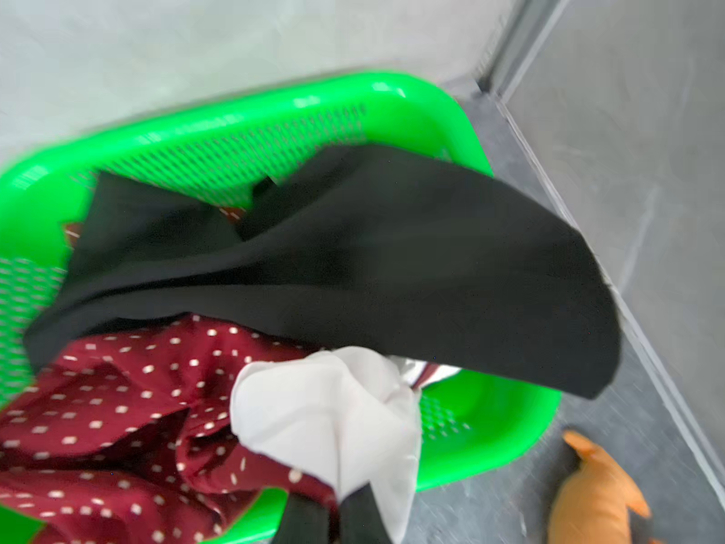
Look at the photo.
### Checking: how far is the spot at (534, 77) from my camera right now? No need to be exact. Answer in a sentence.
Along the camera's viewing axis, the spot at (534, 77) is 37 cm out.

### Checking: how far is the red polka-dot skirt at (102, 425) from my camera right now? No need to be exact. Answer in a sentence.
Along the camera's viewing axis, the red polka-dot skirt at (102, 425) is 13 cm out.

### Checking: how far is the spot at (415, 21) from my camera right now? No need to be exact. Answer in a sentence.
Along the camera's viewing axis, the spot at (415, 21) is 29 cm out.

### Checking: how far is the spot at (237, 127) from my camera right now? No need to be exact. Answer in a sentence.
Along the camera's viewing axis, the spot at (237, 127) is 23 cm out.

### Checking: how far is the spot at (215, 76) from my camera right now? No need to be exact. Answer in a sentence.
Along the camera's viewing axis, the spot at (215, 76) is 26 cm out.

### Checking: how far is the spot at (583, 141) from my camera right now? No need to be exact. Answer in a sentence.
Along the camera's viewing axis, the spot at (583, 141) is 35 cm out.

